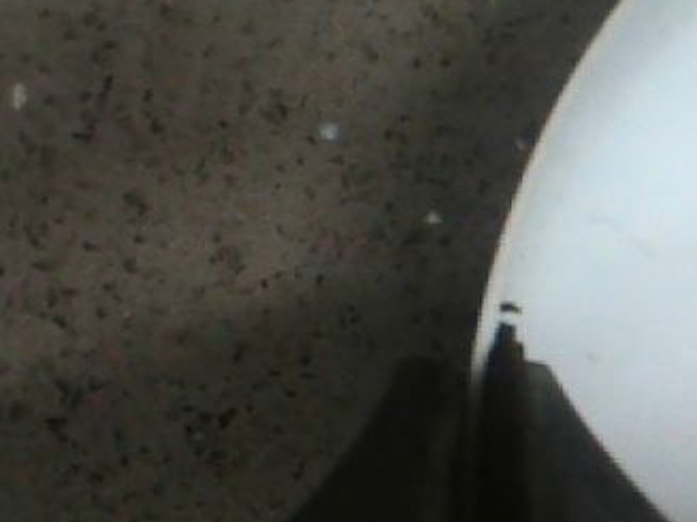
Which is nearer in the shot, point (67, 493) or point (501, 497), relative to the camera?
point (501, 497)

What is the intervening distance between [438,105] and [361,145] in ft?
0.050

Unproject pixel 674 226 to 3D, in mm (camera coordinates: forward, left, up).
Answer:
(164, -53, 5)

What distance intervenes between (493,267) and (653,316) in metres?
0.027

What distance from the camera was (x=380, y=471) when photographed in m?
0.094

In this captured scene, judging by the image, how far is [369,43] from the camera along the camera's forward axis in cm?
17.3

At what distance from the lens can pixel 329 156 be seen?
0.169 meters

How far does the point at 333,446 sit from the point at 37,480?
0.135ft

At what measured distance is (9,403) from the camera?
0.155 metres

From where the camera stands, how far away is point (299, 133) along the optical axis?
0.168 metres

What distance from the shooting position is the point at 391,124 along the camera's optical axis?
17.2 centimetres

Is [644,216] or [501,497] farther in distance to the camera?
[644,216]

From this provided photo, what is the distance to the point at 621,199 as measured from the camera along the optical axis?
16.3cm

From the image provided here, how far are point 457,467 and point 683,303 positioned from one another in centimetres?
8.2

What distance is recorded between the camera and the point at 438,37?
0.175 meters

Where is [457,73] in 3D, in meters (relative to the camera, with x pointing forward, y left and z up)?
(0.175, -0.018, 0.032)

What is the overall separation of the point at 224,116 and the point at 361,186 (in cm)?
2.4

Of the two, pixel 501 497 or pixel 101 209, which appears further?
pixel 101 209

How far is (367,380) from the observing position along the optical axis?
165mm

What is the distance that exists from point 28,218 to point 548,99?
8.5cm

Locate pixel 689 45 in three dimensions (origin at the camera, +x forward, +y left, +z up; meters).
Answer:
(0.165, -0.056, 0.035)
